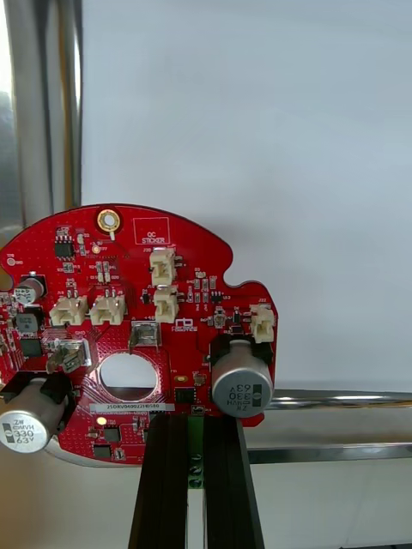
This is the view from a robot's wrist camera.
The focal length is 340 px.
1. Relative to the surface at 103,316, how far back does the surface at 290,54 sit in inches? Number only.
1.9
2. Tell me which of the surface at 112,184 and the circuit board seen at 129,326 is more distant from the lens.
surface at 112,184
3. Does the gap between the lens and the surface at 284,403 exceed 3 inches?
yes
4. What distance is there between the circuit board seen at 129,326 and the surface at 112,184 in inches? Number only.
3.1
5. Find the distance between the surface at 244,147 and the surface at 290,54. Answer in inches. Number only.
1.7
